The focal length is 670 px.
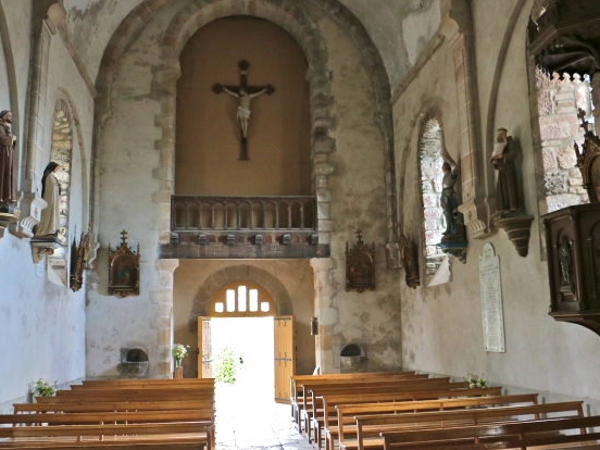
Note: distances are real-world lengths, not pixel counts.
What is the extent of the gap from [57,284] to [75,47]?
12.2 ft

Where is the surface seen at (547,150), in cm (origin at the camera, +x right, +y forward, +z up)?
(262, 706, 79)

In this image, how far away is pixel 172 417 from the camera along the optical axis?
600 centimetres

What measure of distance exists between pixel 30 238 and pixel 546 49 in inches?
245

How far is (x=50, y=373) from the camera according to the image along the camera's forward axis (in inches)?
365

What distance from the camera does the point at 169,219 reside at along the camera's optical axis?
1226 centimetres

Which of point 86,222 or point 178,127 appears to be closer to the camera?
point 86,222

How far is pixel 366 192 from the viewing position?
41.7 feet

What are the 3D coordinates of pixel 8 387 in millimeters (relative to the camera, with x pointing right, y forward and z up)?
(-3174, 7437, -1769)

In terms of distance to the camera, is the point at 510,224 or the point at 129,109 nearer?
the point at 510,224

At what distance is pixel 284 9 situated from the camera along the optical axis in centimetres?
1321

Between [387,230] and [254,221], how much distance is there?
8.17 ft

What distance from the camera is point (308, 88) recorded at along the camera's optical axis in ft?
46.1

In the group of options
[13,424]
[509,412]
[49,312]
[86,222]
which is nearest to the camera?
[509,412]

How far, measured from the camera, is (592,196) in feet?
19.4

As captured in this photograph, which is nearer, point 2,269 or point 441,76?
point 2,269

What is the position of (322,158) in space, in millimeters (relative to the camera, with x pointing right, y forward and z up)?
(422, 12673, 1258)

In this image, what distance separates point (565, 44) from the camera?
5.18 metres

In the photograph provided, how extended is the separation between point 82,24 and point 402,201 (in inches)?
242

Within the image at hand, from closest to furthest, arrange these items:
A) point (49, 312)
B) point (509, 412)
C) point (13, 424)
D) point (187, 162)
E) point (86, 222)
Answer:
point (509, 412), point (13, 424), point (49, 312), point (86, 222), point (187, 162)

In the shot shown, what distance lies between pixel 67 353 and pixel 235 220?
385 centimetres

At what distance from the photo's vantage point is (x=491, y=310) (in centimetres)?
826

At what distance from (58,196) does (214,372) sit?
12224 mm
